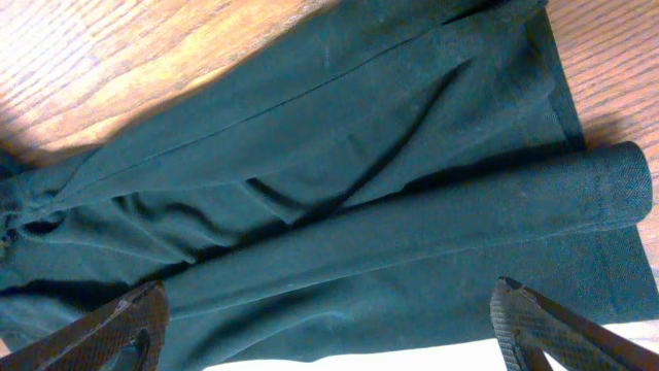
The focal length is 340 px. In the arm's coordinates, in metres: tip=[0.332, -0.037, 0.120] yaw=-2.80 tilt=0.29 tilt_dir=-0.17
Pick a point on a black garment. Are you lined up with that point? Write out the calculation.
Black garment: at (374, 176)
Going straight down, the gripper lands at: (378, 185)
Offset right in the image ≈ -0.004 m
Offset up in the image ≈ 0.005 m
Image right, in the arm's axes = (cos(yaw), sin(yaw)) = (cos(-2.80), sin(-2.80)) = (-0.942, -0.335)
Image up, in the arm's axes = (-sin(yaw), cos(yaw)) = (0.335, -0.942)
Move = offset right × image right + offset up × image up = -0.004 × (-0.942, -0.335) + 0.005 × (0.335, -0.942) = (0.005, -0.003) m
New position = tip + move = (0.332, -0.037) + (0.005, -0.003) = (0.337, -0.040) m
Distance to move = √(0.005² + (-0.003)²) = 0.006 m
Lined up (within 0.02 m)? 0.006 < 0.02, so yes
